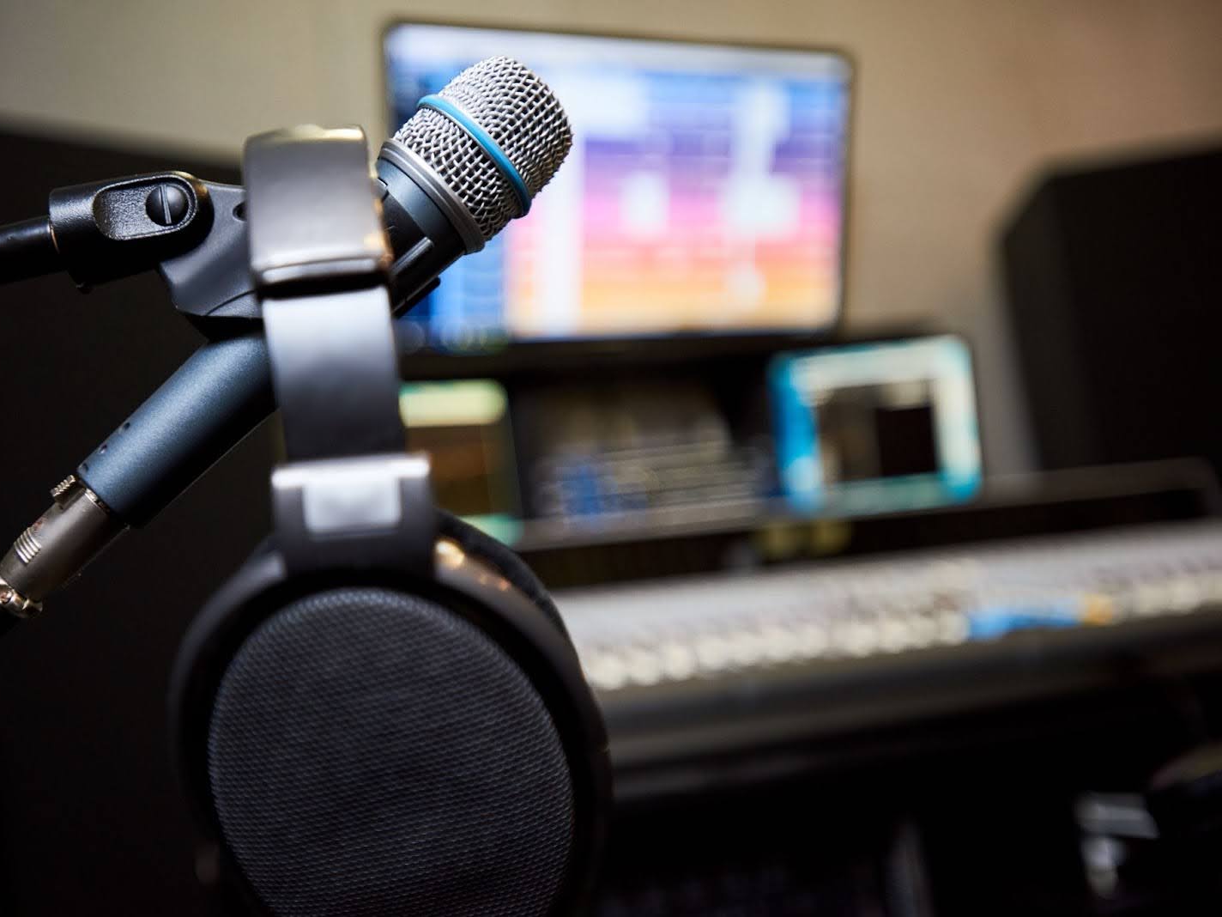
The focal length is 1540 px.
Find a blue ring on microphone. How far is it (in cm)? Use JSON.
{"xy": [482, 143], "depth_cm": 43.8}
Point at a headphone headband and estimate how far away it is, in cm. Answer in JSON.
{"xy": [331, 355], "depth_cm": 38.1}
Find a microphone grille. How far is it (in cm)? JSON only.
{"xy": [505, 125], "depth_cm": 44.4}
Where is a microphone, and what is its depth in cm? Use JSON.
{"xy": [231, 373], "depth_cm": 42.6}
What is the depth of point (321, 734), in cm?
38.4
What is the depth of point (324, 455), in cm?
37.9
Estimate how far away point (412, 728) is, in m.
0.381
